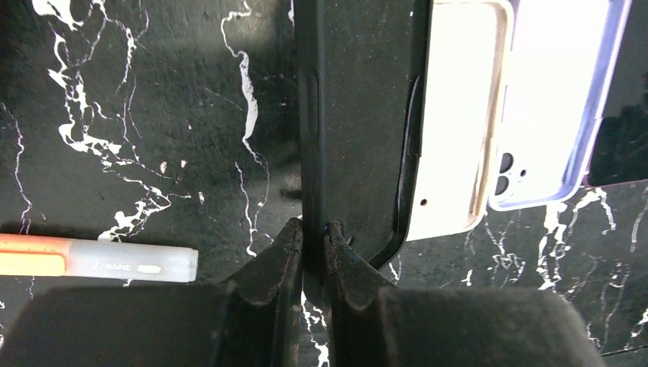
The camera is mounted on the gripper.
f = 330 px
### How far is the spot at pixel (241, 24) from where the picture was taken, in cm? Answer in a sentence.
Along the camera's viewing axis, the spot at pixel (241, 24) is 17.5 centimetres out.

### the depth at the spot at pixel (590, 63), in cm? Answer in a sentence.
Measured from the camera, the spot at pixel (590, 63) is 21.2 centimetres away.

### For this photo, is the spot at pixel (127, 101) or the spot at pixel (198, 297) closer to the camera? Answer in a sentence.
Of the spot at pixel (127, 101) and the spot at pixel (198, 297), the shallower in depth is the spot at pixel (198, 297).

